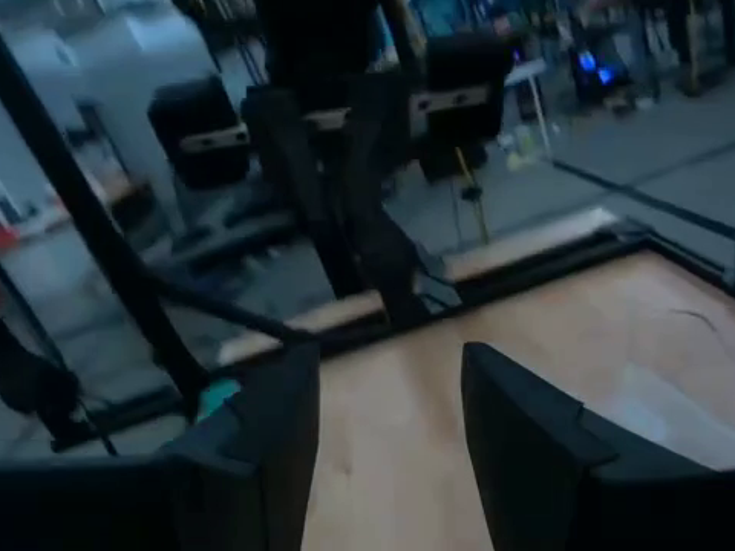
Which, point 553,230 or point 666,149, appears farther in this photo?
point 666,149

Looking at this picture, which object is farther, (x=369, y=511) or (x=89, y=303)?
(x=89, y=303)

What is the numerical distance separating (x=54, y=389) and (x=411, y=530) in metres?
0.64

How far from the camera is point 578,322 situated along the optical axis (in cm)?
63.5

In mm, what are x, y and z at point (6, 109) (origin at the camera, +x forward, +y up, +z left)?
(557, 198, 428)

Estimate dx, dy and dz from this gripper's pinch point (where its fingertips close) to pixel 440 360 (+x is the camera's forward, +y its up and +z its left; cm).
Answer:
(54.8, -9.2, -9.1)

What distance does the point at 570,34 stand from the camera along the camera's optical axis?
13.780 ft

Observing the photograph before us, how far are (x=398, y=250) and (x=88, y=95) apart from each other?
4.00 m

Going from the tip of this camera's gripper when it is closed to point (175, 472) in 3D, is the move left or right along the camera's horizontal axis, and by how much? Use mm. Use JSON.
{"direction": "left", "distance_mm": 19}

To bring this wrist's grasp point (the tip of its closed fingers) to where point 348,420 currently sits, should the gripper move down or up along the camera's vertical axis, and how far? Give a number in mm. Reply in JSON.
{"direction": "down", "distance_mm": 159}

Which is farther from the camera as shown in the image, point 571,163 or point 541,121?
point 541,121

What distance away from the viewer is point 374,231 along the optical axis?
69.3 centimetres

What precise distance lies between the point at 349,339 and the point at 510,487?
2.232ft

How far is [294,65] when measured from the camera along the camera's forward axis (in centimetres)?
27.0

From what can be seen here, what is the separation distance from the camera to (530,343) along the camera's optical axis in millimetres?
629

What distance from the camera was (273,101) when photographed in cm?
25.8

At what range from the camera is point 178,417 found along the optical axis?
2.428ft

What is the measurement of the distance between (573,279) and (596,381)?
0.706 feet

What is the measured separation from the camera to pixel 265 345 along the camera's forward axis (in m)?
0.81

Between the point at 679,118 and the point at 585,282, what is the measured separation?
127.85 inches

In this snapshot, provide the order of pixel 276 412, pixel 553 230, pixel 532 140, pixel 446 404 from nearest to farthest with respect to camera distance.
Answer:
pixel 276 412
pixel 446 404
pixel 553 230
pixel 532 140

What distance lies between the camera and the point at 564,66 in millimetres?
4294

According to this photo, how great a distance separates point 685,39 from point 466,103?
458.5cm

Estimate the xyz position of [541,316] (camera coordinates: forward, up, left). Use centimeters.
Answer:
(67.1, -5.4, -22.9)

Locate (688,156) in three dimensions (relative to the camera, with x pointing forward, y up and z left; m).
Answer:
(2.752, 0.637, -1.717)

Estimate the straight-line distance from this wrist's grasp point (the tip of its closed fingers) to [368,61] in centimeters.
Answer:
21.2

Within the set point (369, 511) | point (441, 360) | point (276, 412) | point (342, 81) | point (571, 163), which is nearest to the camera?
point (276, 412)
